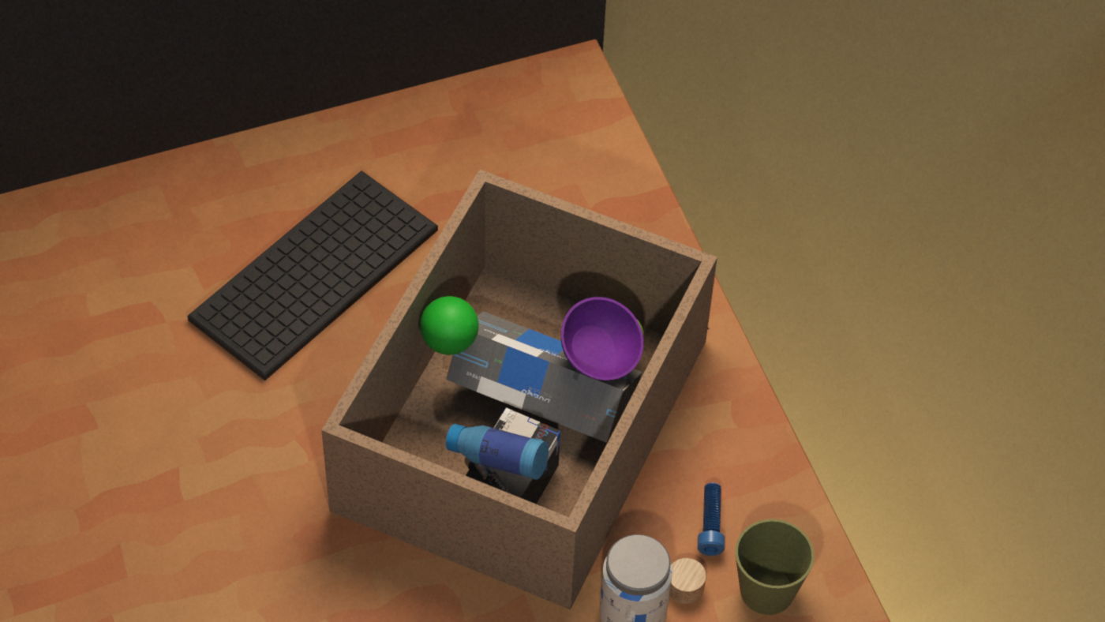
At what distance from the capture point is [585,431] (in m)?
2.72

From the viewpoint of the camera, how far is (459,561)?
266.6 centimetres

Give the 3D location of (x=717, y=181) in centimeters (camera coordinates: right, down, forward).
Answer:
(26.5, -20.9, 384.1)

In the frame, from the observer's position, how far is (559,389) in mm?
2716

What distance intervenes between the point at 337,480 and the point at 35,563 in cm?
35.2

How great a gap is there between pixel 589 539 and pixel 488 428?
16.4 cm

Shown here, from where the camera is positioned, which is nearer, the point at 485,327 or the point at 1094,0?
the point at 485,327

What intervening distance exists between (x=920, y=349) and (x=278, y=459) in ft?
4.18

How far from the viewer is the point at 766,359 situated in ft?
11.94

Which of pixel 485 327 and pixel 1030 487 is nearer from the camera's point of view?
pixel 485 327

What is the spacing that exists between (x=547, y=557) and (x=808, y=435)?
1.07 metres

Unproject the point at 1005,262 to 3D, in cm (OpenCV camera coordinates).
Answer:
(71.5, -7.7, 376.0)

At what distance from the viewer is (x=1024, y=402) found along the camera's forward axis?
11.831 feet

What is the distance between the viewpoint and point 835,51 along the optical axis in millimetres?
4010

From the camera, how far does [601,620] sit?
262.4 cm

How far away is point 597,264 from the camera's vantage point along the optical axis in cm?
280.6

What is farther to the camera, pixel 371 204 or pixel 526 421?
pixel 371 204
